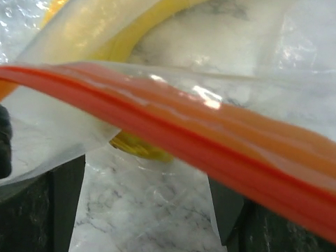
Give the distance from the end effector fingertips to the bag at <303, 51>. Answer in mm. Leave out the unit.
114
